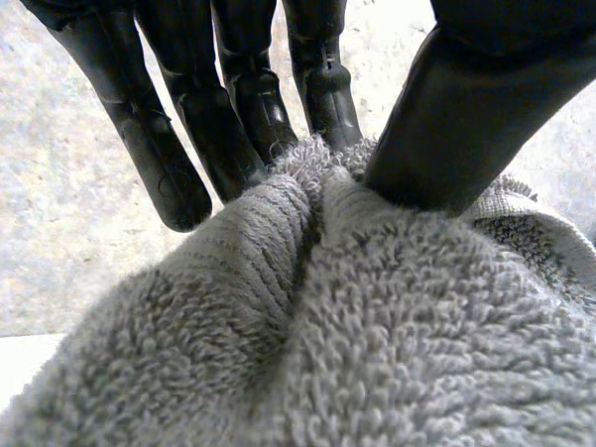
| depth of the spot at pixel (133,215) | 531 mm |
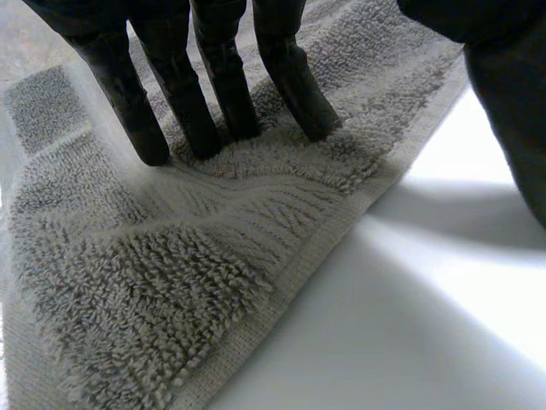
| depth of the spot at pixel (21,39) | 523 mm |
